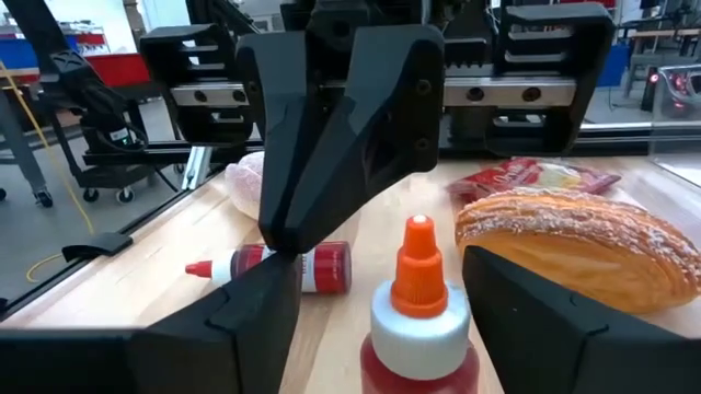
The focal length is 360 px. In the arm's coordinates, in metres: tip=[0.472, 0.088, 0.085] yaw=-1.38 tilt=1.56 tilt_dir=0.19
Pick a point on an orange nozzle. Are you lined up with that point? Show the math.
Orange nozzle: at (417, 261)
Spot straight below the gripper: below the picture
Offset right in the picture ≈ 0.007 m
Offset up in the picture ≈ -0.020 m (measured parallel to the ground, though from here the point appears above the landing spot)
Picture right, in the arm's axes = (cos(yaw), sin(yaw)) = (cos(-1.38), sin(-1.38)) = (0.190, -0.982)
Picture up, in the arm's axes = (-sin(yaw), cos(yaw)) = (0.982, 0.190)
Move = offset right × picture right + offset up × picture up = 0.007 × (0.190, -0.982) + (-0.020) × (0.982, 0.190) = (-0.018, -0.011) m
Target = tip + move = (0.472, 0.088) + (-0.018, -0.011) = (0.454, 0.077) m
Distance to move = √((-0.018)² + (-0.011)²) = 0.021 m
Lined up (within 0.02 m)? 0.021 ≥ 0.02, so no
